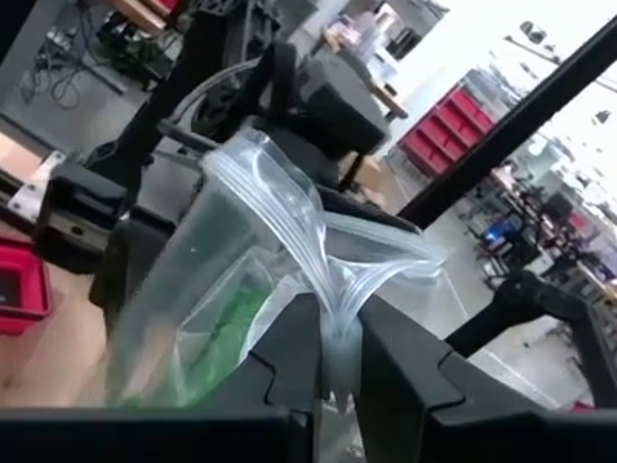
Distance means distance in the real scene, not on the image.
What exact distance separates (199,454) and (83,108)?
311.1cm

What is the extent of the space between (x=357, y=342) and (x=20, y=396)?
558 millimetres

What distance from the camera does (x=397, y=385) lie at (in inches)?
2.73

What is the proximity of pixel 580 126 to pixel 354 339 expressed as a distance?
5.023 meters

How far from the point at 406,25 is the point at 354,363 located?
16.755ft

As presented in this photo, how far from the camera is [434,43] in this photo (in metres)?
4.691

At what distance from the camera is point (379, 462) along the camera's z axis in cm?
7.9

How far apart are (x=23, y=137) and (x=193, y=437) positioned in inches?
101.90

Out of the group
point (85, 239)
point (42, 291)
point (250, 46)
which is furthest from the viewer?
point (42, 291)

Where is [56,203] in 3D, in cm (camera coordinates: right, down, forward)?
(-13.6, -1.5, 26.3)

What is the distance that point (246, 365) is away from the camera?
70 mm

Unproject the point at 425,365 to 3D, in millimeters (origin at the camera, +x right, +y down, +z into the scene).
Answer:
(16, 19, 70)

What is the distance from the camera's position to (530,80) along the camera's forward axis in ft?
15.191

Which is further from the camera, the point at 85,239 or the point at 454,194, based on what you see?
the point at 454,194

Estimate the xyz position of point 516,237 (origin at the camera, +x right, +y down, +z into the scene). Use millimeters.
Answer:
(2140, 63, 5206)

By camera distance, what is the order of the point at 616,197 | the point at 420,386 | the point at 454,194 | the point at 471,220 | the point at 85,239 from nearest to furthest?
the point at 420,386
the point at 85,239
the point at 454,194
the point at 616,197
the point at 471,220

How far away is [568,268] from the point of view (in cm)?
466.5

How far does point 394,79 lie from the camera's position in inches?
190.16

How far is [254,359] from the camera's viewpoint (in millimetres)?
72

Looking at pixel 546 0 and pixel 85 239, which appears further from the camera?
pixel 546 0

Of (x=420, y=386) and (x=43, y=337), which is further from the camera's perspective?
(x=43, y=337)

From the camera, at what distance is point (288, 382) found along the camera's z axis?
0.065 m

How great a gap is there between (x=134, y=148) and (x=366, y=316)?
587 mm
